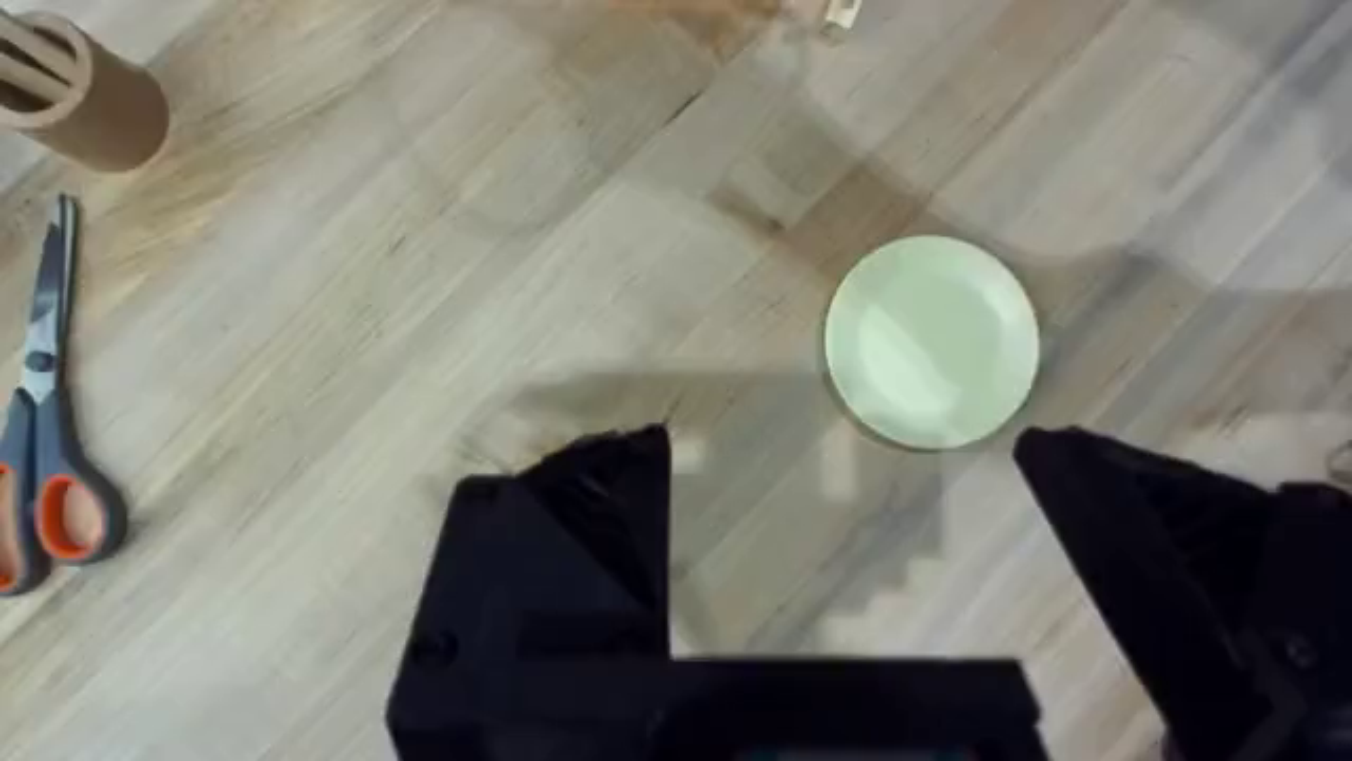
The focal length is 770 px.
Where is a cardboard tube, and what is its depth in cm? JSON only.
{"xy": [106, 125], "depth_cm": 39.0}
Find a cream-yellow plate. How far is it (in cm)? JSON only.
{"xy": [932, 320], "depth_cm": 41.6}
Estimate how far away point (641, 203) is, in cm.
42.4
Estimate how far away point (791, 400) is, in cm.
41.5
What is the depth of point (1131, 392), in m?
0.418
